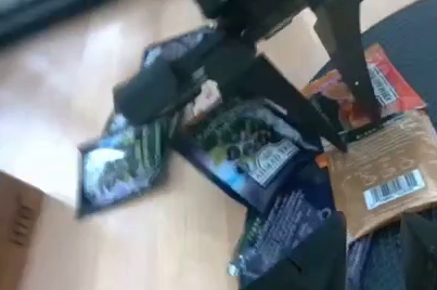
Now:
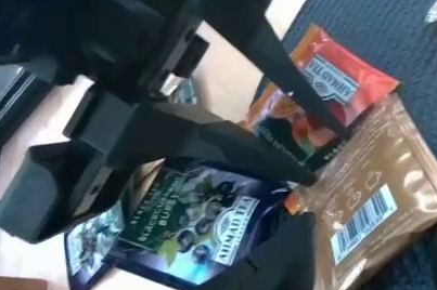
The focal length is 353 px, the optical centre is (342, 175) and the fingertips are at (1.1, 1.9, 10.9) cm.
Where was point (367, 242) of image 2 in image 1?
[399, 200]
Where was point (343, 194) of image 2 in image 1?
[376, 165]
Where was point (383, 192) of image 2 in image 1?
[414, 173]
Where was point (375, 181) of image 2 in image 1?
[408, 165]
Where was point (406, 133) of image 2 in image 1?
[434, 142]
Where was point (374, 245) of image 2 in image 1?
[404, 204]
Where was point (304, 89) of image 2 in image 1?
[366, 84]
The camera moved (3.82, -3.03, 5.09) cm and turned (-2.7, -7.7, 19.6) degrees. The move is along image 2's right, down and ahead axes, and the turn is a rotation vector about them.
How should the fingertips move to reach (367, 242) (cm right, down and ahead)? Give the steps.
Match in image 1: (399, 200)
Lens distortion: small
Corrected for the turn = (399, 200) rotated by (2.7, 7.7, -19.6) degrees = (451, 155)
Parallax in y = 155 − 242 = -87 px
Pixels from centre = 155 − 175 = -20 px
Depth = (focal length × move down − pixels from centre × move ahead) / parallax = (353 × (-3.03) − (-20) × 5.09) / (-87) = (-1069.59 − (-101.8)) / (-87) = -967.79 / (-87) = 11.1 cm
Right of the camera = (x − centre x) × depth / focal length = (367 − 342) × 11.1 / 353 = 0.8 cm
Down from the camera = (y − centre y) × depth / focal length = (242 − 175) × 11.1 / 353 = 2.1 cm
Offset = (right, down, depth) − fingertips = (0.8, 2.1, 11.1) − (1.1, 1.9, 10.9) = (-0.3, 0.2, 0.2) cm
Between the fingers? yes
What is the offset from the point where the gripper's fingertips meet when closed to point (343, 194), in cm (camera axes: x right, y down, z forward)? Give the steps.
Match in image 1: (376, 165)
Lens distortion: small
Corrected for the turn = (376, 165) rotated by (2.7, 7.7, -19.6) degrees = (416, 129)
Parallax in x = 416 − 343 = 73 px
Pixels from centre = 416 − 342 = 74 px
Depth = (focal length × move right − pixels from centre × move ahead) / parallax = (353 × 3.82 − 74 × 5.09) / 73 = (1348.46 − 376.66) / 73 = 971.8 / 73 = 13.3 cm
Right of the camera = (x − centre x) × depth / focal length = (343 − 342) × 13.3 / 353 = 0.0 cm
Down from the camera = (y − centre y) × depth / focal length = (194 − 175) × 13.3 / 353 = 0.7 cm
Offset = (right, down, depth) − fingertips = (0.0, 0.7, 13.3) − (1.1, 1.9, 10.9) = (-1.1, -1.2, 2.4) cm
Between the fingers? no
